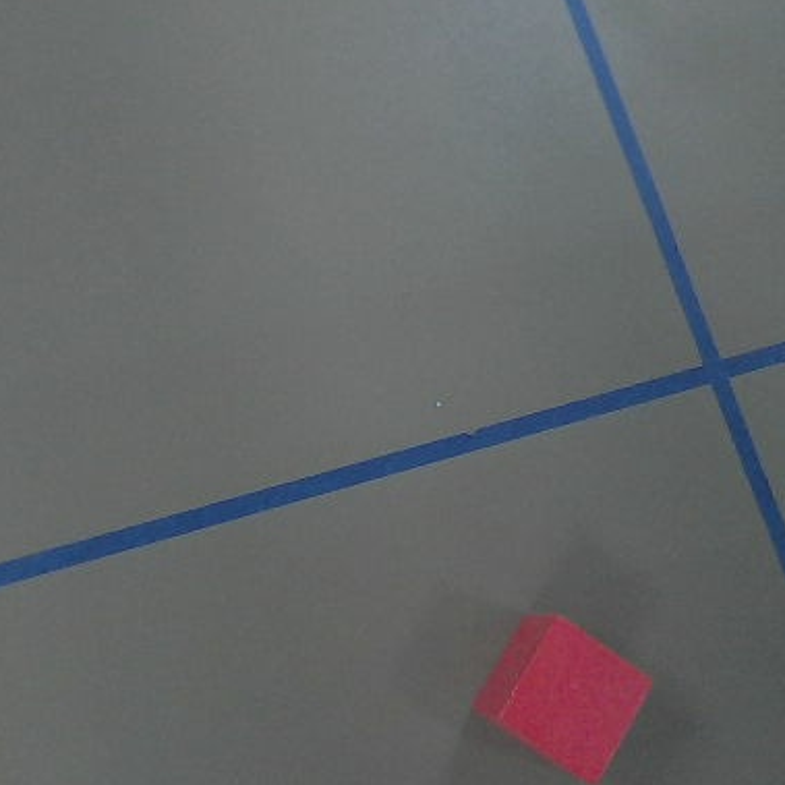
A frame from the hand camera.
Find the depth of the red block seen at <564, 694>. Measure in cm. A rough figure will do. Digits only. 40
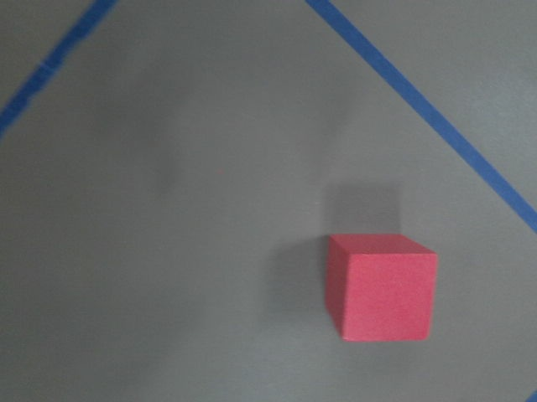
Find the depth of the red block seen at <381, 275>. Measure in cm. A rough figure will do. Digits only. 20
